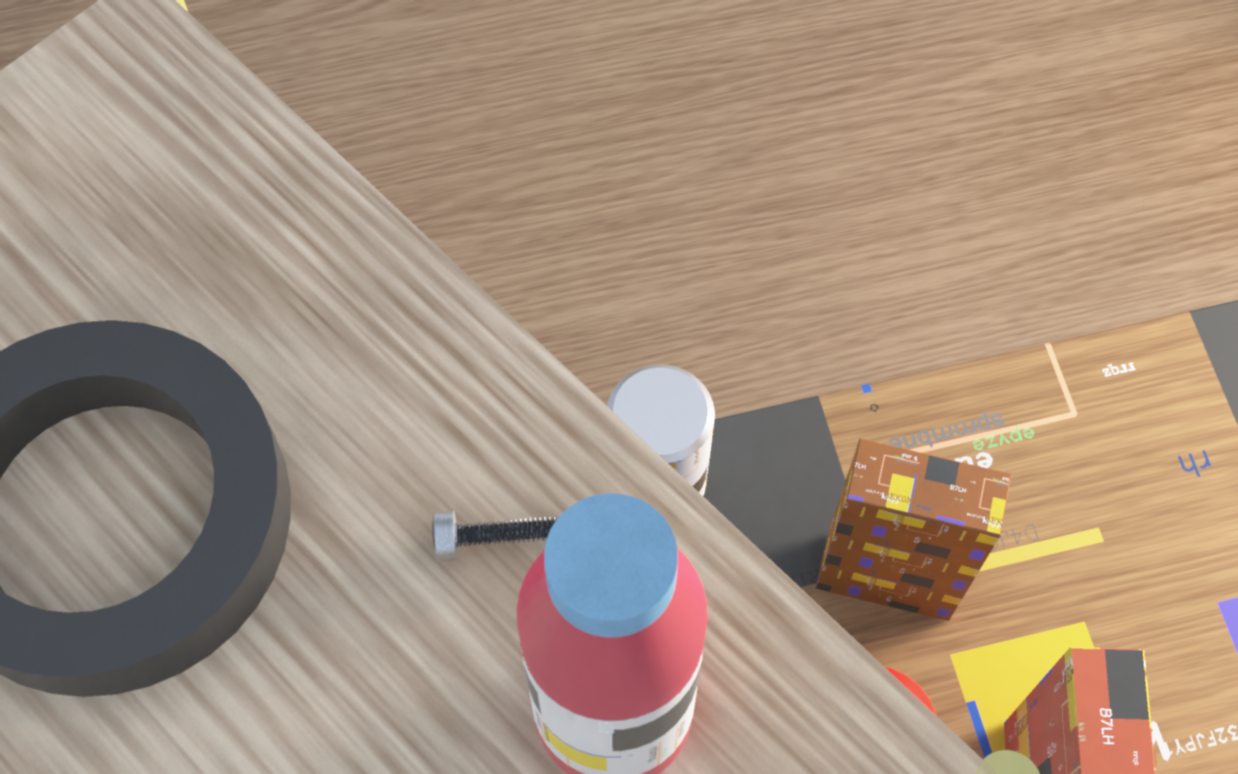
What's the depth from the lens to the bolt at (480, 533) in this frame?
Approx. 532 mm
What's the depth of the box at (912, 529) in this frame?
Approx. 1004 mm
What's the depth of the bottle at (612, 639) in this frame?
Approx. 399 mm
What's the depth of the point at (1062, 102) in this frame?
Approx. 2051 mm
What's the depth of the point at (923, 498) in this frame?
Approx. 988 mm
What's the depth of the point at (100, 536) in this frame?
Approx. 542 mm
